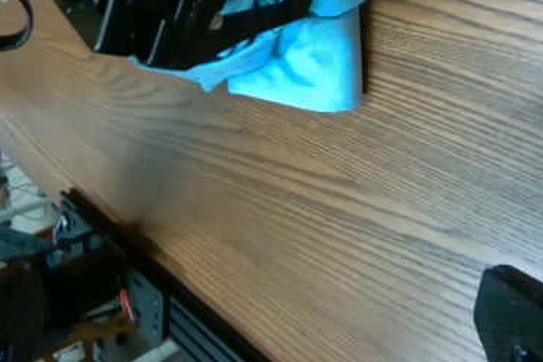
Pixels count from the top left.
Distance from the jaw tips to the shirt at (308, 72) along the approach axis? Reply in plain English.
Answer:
Depth-wise, along the approach, the shirt at (308, 72) lies in front of the fingers by 210mm.
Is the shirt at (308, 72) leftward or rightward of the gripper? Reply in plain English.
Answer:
From the hand's current position, the shirt at (308, 72) is to the right.
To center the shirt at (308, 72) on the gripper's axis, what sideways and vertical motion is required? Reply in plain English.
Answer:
The alignment correction needed for the shirt at (308, 72) in the gripper's frame is 29mm to the right and 29mm down.
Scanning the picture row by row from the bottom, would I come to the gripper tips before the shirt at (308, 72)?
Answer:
Yes.
